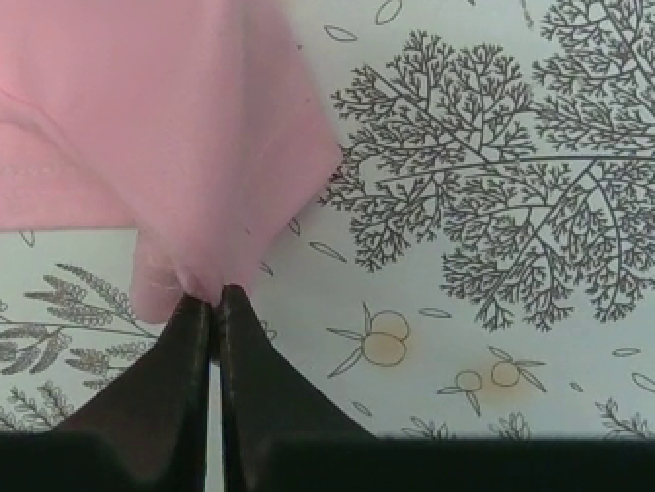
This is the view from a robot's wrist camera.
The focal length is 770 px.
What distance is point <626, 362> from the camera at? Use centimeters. 19.6 cm
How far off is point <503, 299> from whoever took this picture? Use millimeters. 195 mm
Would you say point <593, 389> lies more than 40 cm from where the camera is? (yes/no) no
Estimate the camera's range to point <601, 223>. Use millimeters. 188 mm
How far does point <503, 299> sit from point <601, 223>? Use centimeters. 2.9 cm
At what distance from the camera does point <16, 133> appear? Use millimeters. 191 mm
